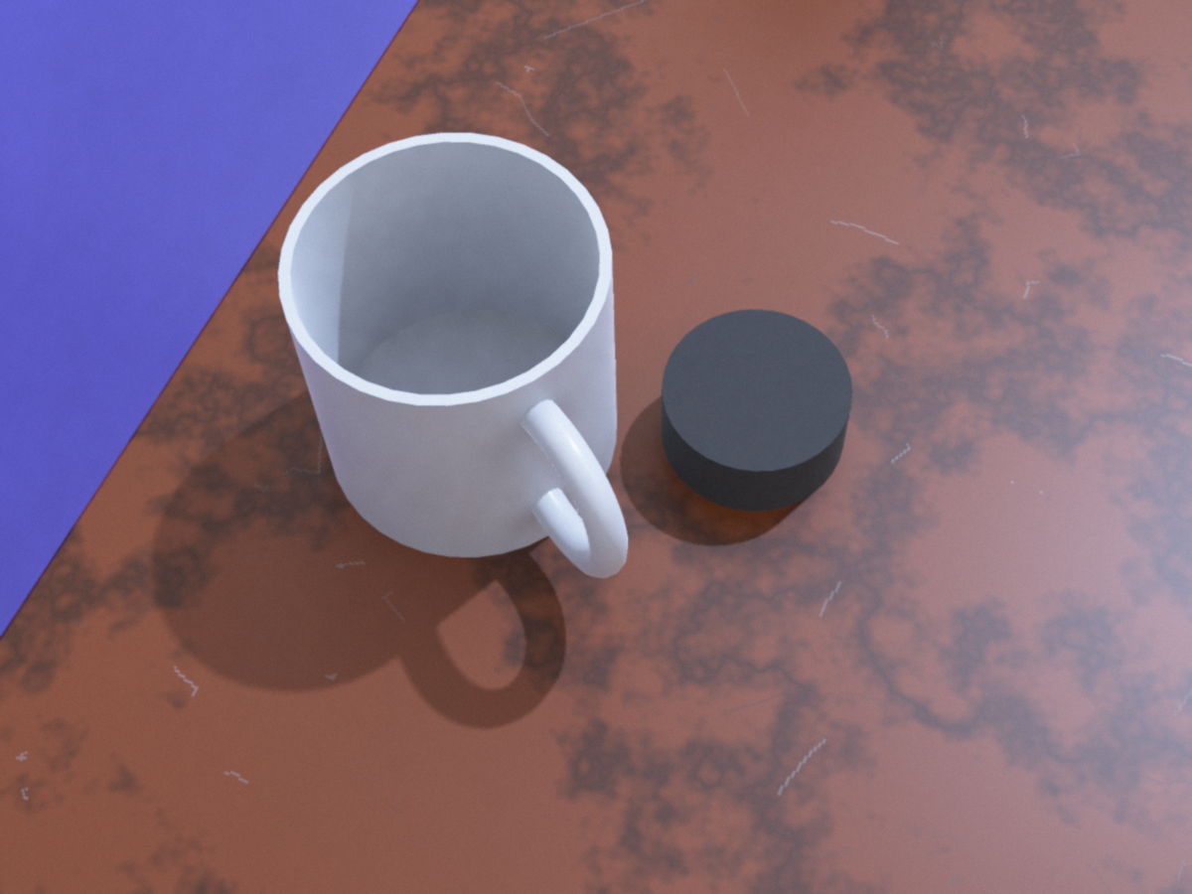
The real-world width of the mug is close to eight centimetres.
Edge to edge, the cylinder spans five centimetres.
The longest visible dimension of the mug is twelve centimetres.
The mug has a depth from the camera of fifty-four centimetres.
